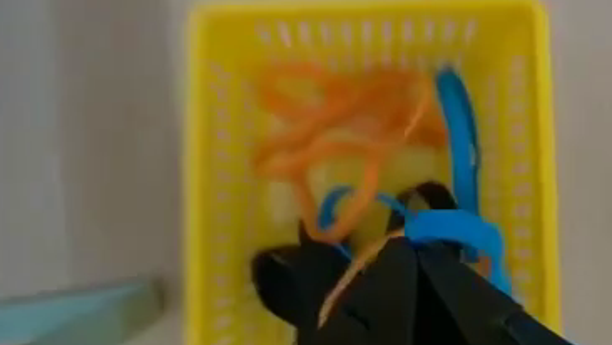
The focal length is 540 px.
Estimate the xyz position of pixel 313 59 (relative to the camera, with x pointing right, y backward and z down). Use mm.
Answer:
(3, -208, -43)

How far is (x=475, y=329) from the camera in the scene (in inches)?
2.65

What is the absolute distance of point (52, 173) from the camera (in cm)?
24.2

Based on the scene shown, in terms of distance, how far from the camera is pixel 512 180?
7.60 inches

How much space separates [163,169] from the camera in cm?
23.6

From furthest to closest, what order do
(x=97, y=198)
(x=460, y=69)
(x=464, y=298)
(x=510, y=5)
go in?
(x=97, y=198) > (x=460, y=69) > (x=510, y=5) > (x=464, y=298)

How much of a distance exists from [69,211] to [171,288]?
55 mm

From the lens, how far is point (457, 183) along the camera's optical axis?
0.676 feet

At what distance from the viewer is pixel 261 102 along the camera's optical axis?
0.713ft

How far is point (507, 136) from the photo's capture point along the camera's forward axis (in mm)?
196

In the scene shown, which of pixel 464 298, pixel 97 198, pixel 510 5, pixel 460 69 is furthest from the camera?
pixel 97 198

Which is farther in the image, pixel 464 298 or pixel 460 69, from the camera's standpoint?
pixel 460 69

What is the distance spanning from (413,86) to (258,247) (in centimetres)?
8.8

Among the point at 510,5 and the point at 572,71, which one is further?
the point at 572,71

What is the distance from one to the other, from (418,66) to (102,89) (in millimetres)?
135

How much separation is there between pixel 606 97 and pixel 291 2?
5.31 inches

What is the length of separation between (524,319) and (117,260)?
0.20m

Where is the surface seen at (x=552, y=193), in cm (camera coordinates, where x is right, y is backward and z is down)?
(8.2, -17.3, 0.7)

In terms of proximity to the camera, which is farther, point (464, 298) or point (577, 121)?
point (577, 121)

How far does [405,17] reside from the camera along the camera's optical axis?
176mm

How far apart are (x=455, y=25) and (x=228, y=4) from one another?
0.07m

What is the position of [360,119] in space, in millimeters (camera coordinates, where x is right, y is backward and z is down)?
(22, -218, -21)

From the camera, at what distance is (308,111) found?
0.721 feet
